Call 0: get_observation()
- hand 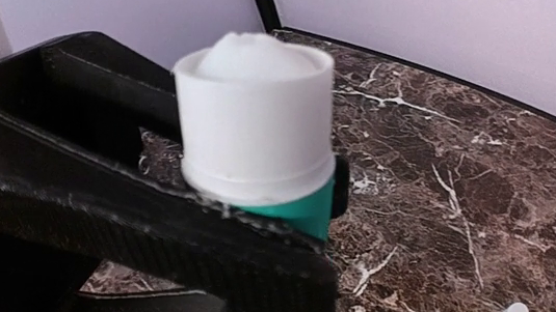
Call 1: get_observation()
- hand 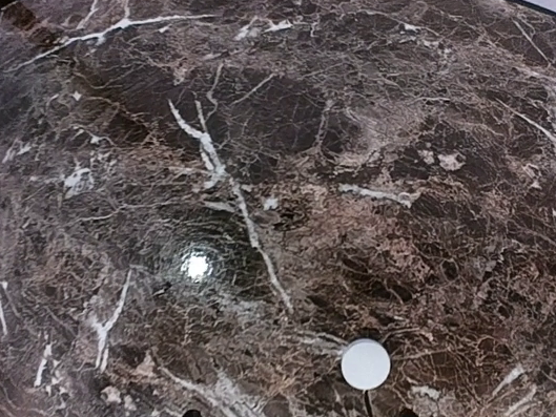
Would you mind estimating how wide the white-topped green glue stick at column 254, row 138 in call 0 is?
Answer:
0.022 meters.
